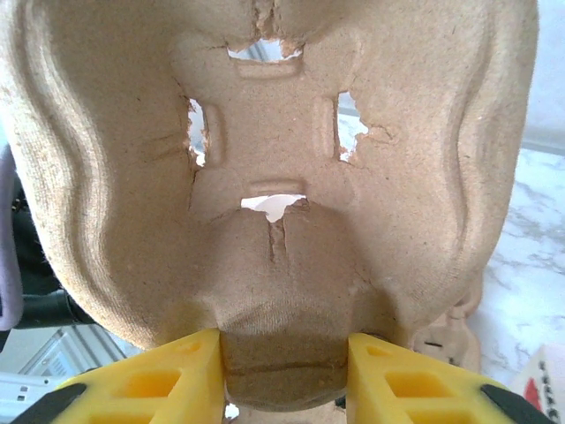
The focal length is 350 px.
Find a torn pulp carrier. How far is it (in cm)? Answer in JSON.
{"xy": [274, 177], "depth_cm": 10.7}
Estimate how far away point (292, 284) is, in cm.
8.7
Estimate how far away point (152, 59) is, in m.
0.084
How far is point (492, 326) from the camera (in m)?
0.473
